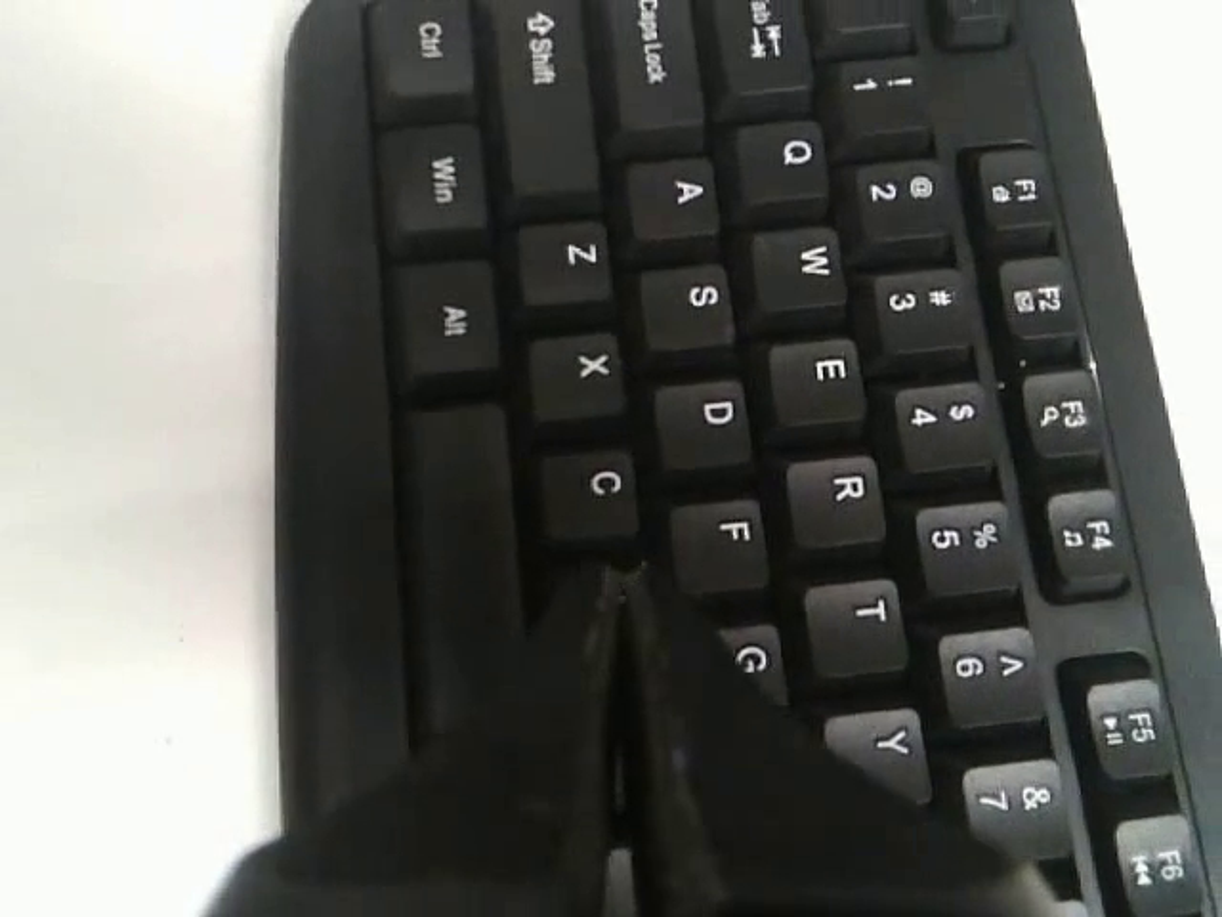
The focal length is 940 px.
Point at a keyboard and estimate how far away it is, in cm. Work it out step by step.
Location: (736, 295)
Opposite edges: (277, 458), (1173, 458)
Size in pixels = 1173 − 277 = 896 px
Physical size ≈ 14.6 cm
Depth = focal length × physical size ÷ size in pixels = 940 × 14.6 ÷ 896 = 15.3 cm
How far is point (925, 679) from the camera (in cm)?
14.4
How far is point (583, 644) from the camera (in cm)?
9.4
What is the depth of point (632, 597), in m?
0.105
